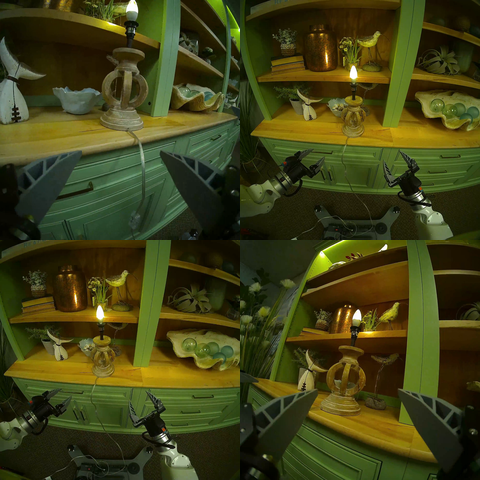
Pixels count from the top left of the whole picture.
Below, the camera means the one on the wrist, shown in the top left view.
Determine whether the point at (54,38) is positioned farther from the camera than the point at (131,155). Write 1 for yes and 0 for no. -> 1
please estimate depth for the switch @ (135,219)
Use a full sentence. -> In this image, the depth of the switch @ (135,219) is roughly 32.5 centimetres.
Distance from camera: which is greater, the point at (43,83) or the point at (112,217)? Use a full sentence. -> Between the point at (43,83) and the point at (112,217), the object deeper in the scene is the point at (43,83).
